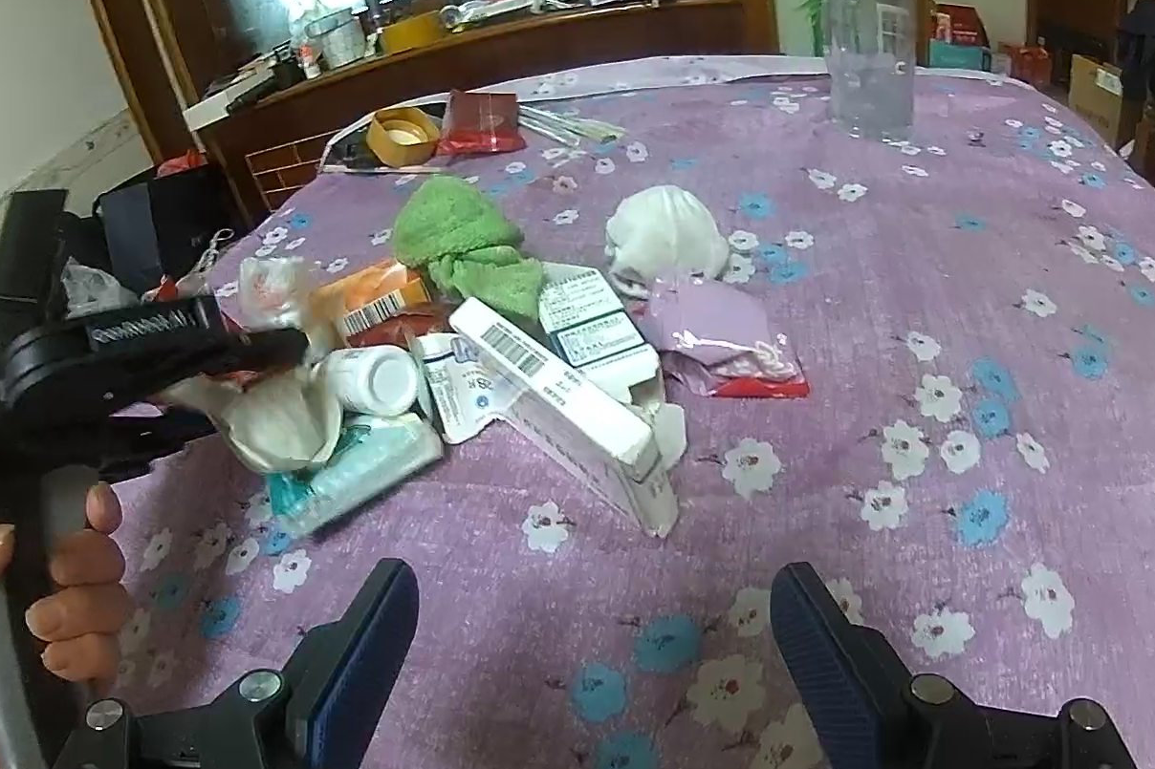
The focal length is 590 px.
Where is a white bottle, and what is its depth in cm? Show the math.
Position in the image: (380, 378)
Endpoints: (370, 347), (377, 417)
Size in pixels = sqrt((377 - 370)**2 + (417 - 347)**2) = 70 px
True size ~ 2.9 cm
Depth = focal length * true size / size in pixels = 590 * 2.9 / 70 = 24.4 cm
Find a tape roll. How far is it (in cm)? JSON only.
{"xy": [403, 135], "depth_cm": 53.1}
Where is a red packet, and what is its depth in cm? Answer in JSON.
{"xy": [490, 120], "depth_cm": 54.6}
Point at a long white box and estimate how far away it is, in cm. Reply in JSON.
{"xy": [566, 412], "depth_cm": 18.5}
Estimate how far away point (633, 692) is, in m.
0.164
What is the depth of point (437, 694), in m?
0.172
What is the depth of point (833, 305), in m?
0.278
